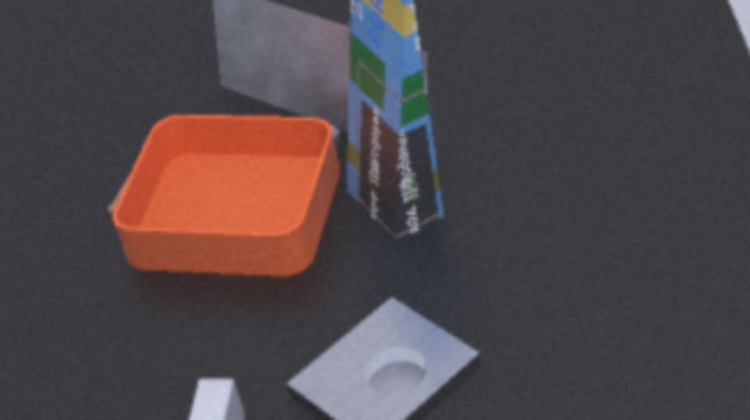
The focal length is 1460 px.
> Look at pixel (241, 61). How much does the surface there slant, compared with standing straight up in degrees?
About 11 deg
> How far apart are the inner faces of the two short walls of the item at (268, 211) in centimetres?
About 10.4 cm
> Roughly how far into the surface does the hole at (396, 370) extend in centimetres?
About 1.0 cm
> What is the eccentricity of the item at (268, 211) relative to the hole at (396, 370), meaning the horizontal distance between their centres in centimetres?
About 16.7 cm
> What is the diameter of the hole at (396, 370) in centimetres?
About 3.0 cm
